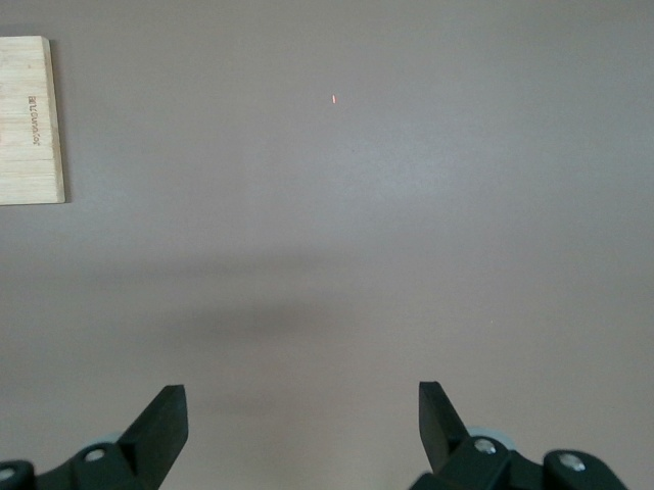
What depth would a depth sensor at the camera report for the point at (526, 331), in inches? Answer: 24.0 in
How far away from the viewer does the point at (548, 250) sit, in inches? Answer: 23.5 in
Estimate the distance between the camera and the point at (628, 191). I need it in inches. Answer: 23.0 in
